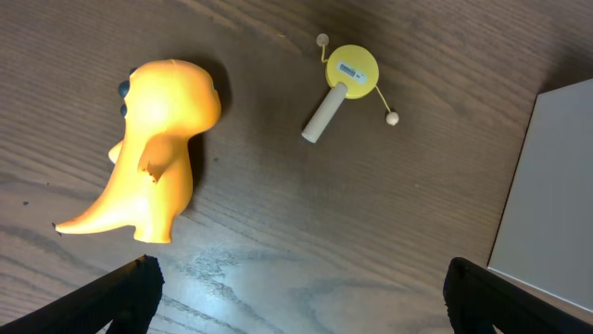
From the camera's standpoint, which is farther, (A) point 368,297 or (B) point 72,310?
(A) point 368,297

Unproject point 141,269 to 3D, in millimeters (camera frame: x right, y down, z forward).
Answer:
(-47, 30, 89)

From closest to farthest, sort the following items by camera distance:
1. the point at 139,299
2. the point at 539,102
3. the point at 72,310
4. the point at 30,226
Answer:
the point at 72,310 < the point at 139,299 < the point at 30,226 < the point at 539,102

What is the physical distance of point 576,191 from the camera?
8.67 inches

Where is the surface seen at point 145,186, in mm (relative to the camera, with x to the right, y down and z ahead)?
(-106, 13, 207)

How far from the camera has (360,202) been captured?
28.6 centimetres

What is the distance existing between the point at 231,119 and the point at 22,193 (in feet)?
0.62

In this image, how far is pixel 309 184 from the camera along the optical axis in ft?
0.92

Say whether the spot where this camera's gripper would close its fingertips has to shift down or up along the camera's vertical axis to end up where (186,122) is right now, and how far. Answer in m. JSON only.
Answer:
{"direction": "up", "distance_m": 0.067}

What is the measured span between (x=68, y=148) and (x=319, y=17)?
0.26 m

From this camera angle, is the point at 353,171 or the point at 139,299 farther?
the point at 353,171

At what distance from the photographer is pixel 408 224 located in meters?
0.29

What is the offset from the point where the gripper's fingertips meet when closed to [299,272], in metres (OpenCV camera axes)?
(0.001, 0.063, 0.184)

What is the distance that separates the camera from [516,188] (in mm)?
289

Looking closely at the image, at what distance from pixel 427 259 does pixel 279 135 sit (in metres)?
0.19

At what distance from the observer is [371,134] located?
28.8cm

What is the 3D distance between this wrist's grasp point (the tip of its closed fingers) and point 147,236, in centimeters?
16.2

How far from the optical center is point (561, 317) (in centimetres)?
5.9

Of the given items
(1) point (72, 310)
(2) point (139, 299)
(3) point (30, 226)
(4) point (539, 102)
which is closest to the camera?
(1) point (72, 310)

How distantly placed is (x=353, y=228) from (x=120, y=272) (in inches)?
8.96

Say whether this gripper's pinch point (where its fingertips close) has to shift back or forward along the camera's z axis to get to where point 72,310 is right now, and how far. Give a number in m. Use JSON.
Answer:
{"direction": "back", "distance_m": 0.031}

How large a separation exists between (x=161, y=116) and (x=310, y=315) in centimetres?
21.6

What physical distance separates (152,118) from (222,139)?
72 millimetres

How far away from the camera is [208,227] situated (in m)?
0.27

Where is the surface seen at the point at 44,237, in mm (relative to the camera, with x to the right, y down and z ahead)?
(-221, 60, 257)

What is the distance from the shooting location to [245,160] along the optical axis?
276 millimetres

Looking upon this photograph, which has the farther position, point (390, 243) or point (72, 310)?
point (390, 243)
